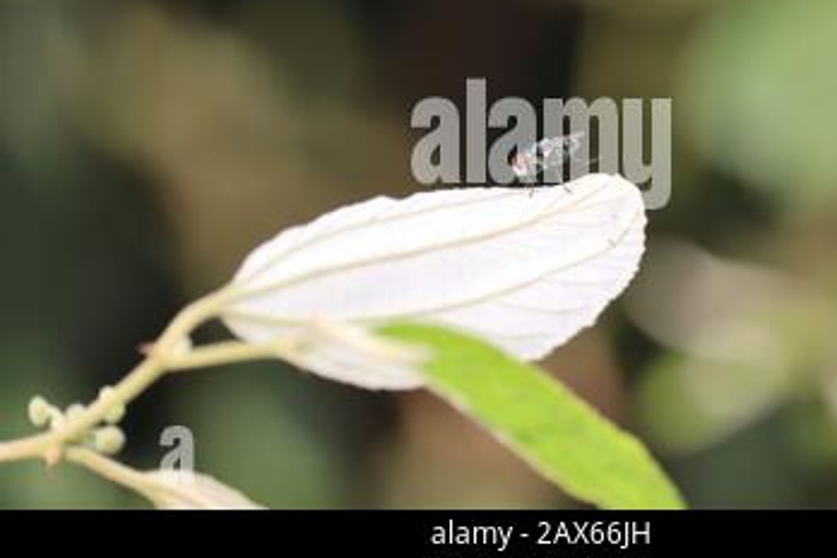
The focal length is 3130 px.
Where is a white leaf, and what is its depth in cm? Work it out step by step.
Position in the image: (441, 275)
Edges: (224, 313), (643, 236)
Apparent size = √((643 − 224)² + (313 − 236)²) = 426 px
True size ≈ 3.5 cm
Depth = focal length × true size / apparent size = 3130 × 3.5 / 426 = 25.7 cm
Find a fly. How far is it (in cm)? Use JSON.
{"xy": [544, 155], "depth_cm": 32.6}
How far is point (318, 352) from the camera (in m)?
0.247
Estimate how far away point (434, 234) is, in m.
0.259
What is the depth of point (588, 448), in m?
0.242
